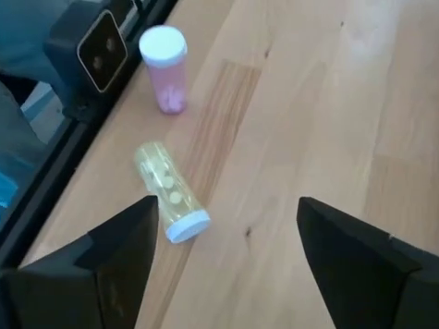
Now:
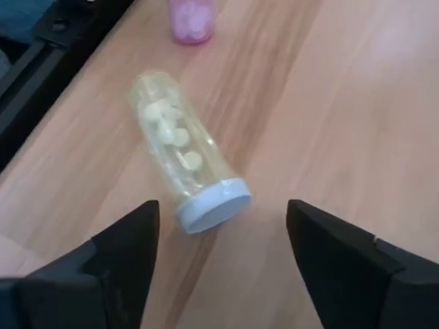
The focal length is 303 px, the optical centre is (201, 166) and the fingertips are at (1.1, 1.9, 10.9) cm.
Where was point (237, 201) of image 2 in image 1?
[202, 224]
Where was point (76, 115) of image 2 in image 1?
[99, 169]
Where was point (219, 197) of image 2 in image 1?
[191, 221]
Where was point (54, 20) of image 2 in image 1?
[80, 104]
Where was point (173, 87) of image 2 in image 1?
[161, 149]
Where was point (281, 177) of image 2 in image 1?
[230, 207]
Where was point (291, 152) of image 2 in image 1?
[237, 189]
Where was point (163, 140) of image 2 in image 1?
[155, 184]
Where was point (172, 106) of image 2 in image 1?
[162, 161]
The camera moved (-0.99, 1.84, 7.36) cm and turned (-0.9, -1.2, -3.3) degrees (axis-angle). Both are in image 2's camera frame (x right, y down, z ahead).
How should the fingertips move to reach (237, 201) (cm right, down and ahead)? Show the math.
In image 1: (202, 224)
Lens distortion: small
Corrected for the turn = (202, 224) rotated by (0.9, 1.2, 3.3) degrees = (205, 219)
Parallax in x = 205 − 237 = -32 px
Pixels from centre = 205 − 201 = 4 px
Depth = (focal length × move right − pixels from centre × move ahead) ÷ parallax = (303 × (-0.99) − 4 × 7.36) ÷ (-32) = (-299.97 − 29.44) ÷ (-32) = -329.41 ÷ (-32) = 10.3 cm
Right of the camera = (x − centre x) × depth ÷ focal length = (237 − 201) × 10.3 ÷ 303 = 1.2 cm
Down from the camera = (y − centre y) × depth ÷ focal length = (201 − 166) × 10.3 ÷ 303 = 1.2 cm
From the fingertips = (right, down, depth) − fingertips = (1.2, 1.2, 10.3) − (1.1, 1.9, 10.9) = (0.1, -0.7, -0.6) cm
Would the fingertips close on that exact spot? yes
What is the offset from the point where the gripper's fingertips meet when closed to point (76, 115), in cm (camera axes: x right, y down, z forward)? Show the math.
In image 1: (99, 169)
Lens distortion: small
Corrected for the turn = (99, 169) rotated by (0.9, 1.2, 3.3) degrees = (106, 159)
Parallax in y = 159 − 115 = 44 px
Pixels from centre = 159 − 166 = -7 px
Depth = (focal length × move down − pixels from centre × move ahead) ÷ parallax = (303 × 1.84 − (-7) × 7.36) ÷ 44 = (557.52 − (-51.52)) ÷ 44 = 609.04 ÷ 44 = 13.8 cm
Right of the camera = (x − centre x) × depth ÷ focal length = (76 − 201) × 13.8 ÷ 303 = -5.7 cm
Down from the camera = (y − centre y) × depth ÷ focal length = (115 − 166) × 13.8 ÷ 303 = -2.3 cm
From the fingertips = (right, down, depth) − fingertips = (-5.7, -2.3, 13.8) − (1.1, 1.9, 10.9) = (-6.8, -4.2, 2.9) cm
Would the fingertips close on that exact spot? no
